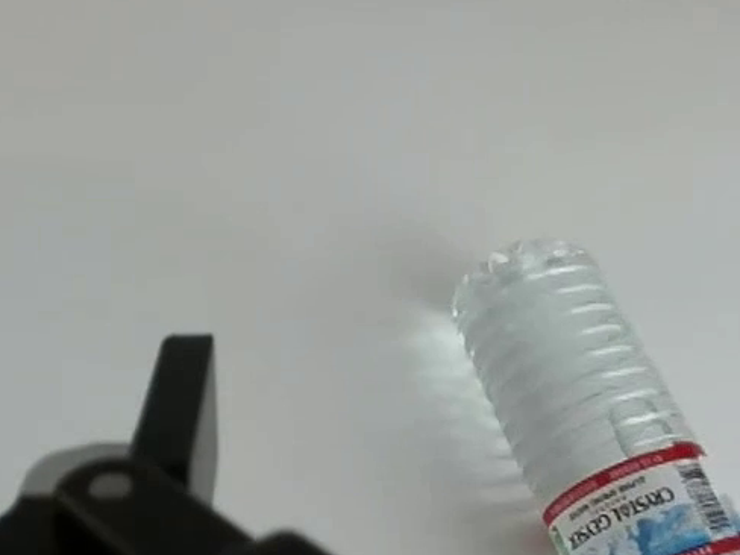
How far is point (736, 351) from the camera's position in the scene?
1.676 ft

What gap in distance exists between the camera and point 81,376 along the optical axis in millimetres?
434

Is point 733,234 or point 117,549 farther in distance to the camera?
point 733,234

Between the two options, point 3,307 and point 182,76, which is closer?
point 3,307

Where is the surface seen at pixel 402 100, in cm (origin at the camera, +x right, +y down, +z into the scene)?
(1.6, -8.9, 56.0)

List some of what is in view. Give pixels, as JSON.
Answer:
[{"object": "clear water bottle", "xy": [607, 451]}]

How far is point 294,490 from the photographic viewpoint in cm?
42.5

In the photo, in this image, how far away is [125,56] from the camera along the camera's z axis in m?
0.538

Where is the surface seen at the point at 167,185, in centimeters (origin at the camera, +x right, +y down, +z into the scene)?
(-9.2, -4.2, 49.8)

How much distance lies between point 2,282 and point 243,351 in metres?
0.103

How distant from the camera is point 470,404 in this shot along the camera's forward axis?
46.5cm

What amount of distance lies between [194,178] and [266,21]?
0.115m

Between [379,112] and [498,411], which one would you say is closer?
[498,411]

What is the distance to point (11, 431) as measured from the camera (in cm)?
41.4

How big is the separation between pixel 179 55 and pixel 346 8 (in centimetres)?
10.0

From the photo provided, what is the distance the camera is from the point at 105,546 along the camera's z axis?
0.105 m

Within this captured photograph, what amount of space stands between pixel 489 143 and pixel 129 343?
212 mm

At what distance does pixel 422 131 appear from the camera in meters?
0.552
